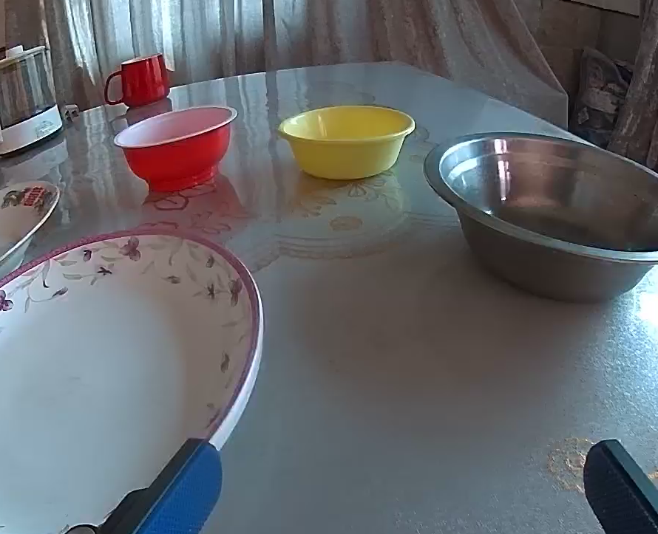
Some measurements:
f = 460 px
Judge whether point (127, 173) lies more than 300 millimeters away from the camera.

yep

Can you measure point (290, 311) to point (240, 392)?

I'd say 87 millimeters.

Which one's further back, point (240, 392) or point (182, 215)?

Point (182, 215) is deeper.

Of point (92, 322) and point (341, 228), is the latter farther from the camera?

yep

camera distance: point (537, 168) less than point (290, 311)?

nope

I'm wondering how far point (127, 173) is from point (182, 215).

Estimated: 154 millimeters.

